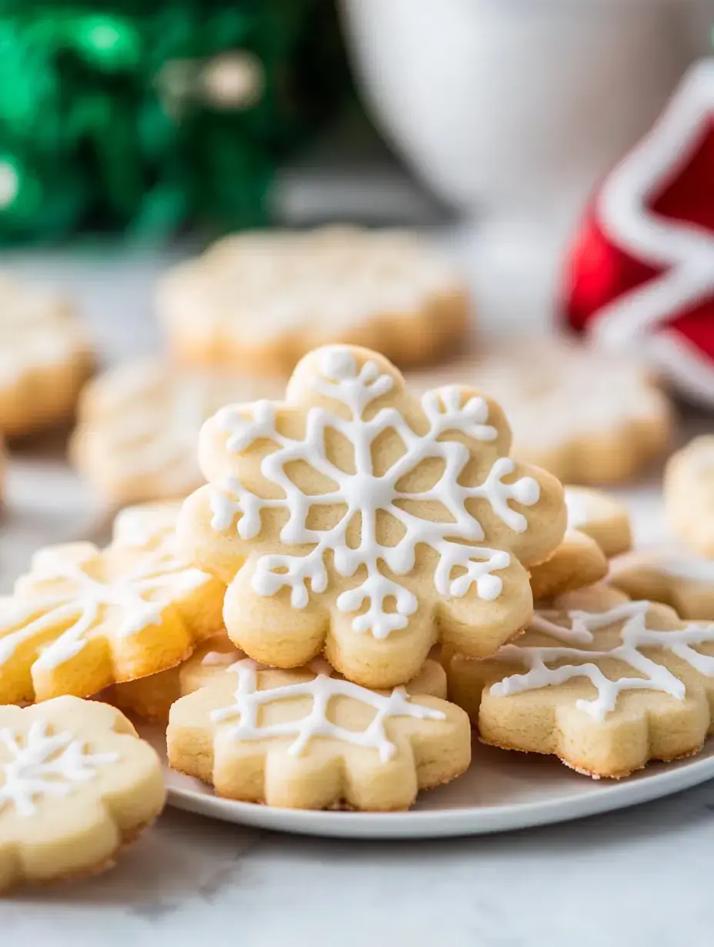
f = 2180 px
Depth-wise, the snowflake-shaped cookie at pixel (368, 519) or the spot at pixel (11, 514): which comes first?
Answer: snowflake-shaped cookie at pixel (368, 519)
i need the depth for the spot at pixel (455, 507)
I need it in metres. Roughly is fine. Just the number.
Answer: 0.42
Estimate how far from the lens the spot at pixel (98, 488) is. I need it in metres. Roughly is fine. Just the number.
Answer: 0.57
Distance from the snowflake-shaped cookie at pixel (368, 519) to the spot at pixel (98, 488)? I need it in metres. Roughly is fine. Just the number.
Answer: 0.17
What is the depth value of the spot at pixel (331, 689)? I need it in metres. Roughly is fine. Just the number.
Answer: 0.41
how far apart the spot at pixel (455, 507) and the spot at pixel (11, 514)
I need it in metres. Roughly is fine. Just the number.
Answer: 0.18
